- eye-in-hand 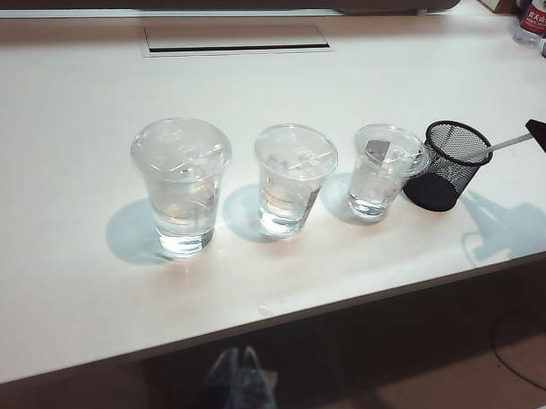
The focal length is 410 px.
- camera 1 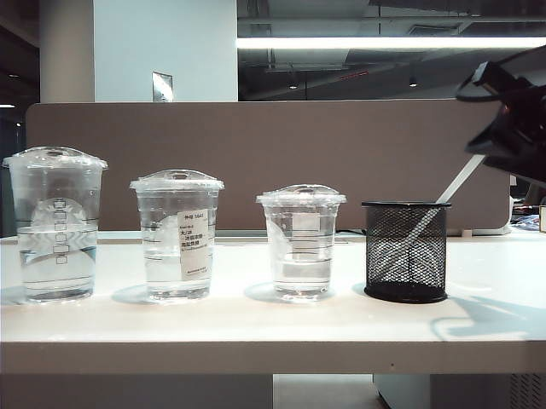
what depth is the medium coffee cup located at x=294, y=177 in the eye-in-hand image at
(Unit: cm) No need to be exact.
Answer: 44 cm
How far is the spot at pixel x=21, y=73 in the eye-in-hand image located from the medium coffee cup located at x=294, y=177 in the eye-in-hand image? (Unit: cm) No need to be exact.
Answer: 53 cm
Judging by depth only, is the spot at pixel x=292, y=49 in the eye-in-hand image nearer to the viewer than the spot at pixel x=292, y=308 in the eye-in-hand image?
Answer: No
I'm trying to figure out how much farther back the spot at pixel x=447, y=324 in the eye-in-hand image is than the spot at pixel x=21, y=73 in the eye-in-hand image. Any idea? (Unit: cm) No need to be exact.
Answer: 56 cm
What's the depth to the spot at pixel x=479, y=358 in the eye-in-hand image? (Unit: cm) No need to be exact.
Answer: 118 cm
